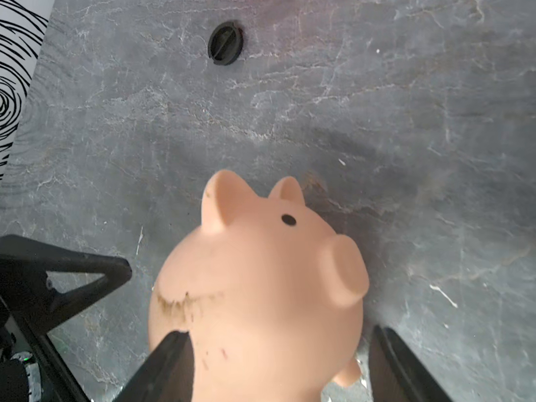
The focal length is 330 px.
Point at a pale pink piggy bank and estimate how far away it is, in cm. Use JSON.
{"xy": [261, 284], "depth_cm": 13.3}
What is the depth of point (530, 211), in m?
0.165
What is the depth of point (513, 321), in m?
0.163
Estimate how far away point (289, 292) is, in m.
0.134
